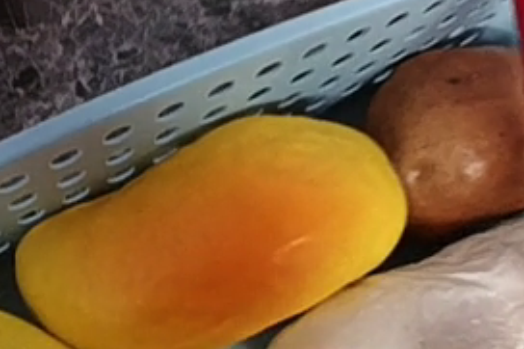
**Point to the potato.**
(x=461, y=132)

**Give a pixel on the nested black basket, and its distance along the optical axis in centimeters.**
not found

**What is the distance between the camera and the pale blue basket seen at (x=268, y=60)?**
17.2 cm

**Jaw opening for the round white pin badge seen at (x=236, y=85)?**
no round white pin badge in this image

**Measure the width of the orange-yellow fruit seen at (x=212, y=234) from the image.**
5.7 cm

